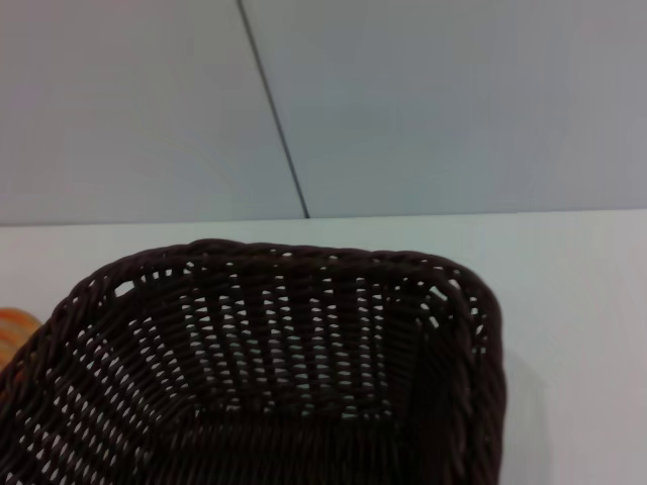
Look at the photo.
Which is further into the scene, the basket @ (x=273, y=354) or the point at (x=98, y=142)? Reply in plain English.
Of the two, the basket @ (x=273, y=354) and the point at (x=98, y=142), the farther is the point at (x=98, y=142).
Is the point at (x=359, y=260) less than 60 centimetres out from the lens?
yes
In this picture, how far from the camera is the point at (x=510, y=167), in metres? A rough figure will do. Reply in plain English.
From the viewpoint of this photo, the point at (x=510, y=167) is 0.47 metres away.
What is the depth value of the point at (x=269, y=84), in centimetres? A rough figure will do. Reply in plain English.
Relative to the camera, the point at (x=269, y=84) sits at a depth of 45 centimetres.
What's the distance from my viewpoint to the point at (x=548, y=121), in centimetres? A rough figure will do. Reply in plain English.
The depth of the point at (x=548, y=121) is 43 centimetres.
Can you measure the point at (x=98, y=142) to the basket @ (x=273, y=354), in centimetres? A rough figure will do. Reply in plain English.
A string stretched from the point at (x=98, y=142) to the basket @ (x=273, y=354) would measure 27 centimetres.
